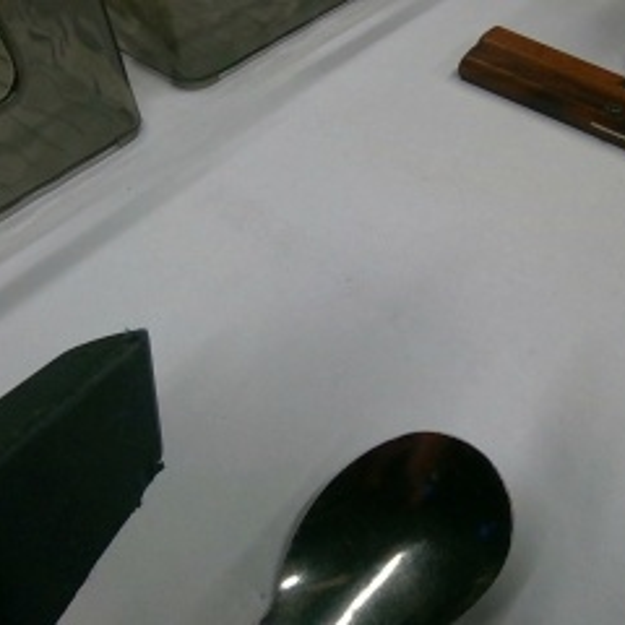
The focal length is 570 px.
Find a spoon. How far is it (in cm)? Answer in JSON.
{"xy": [399, 542], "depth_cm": 11.1}
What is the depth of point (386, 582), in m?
0.108
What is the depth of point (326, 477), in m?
0.131
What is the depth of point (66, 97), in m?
0.168
